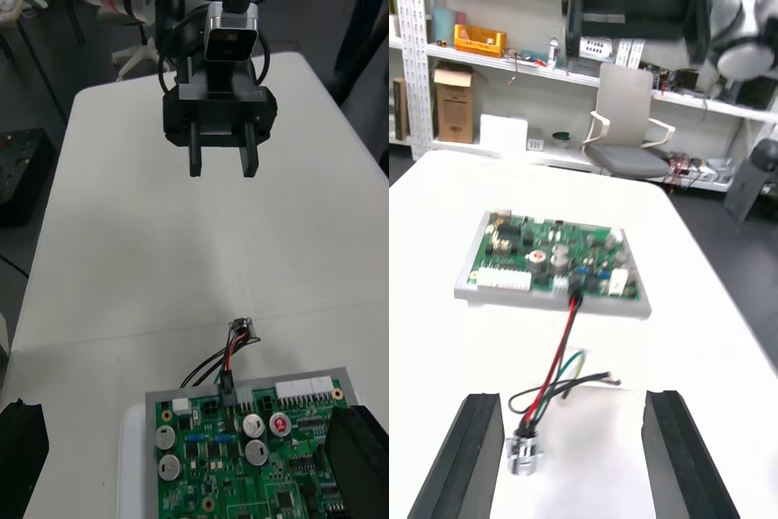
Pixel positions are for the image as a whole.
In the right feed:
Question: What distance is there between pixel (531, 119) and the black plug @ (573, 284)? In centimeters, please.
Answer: 286.3

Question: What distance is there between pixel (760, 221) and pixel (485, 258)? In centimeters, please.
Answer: 297.8

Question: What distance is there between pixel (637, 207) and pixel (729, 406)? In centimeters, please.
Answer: 58.9

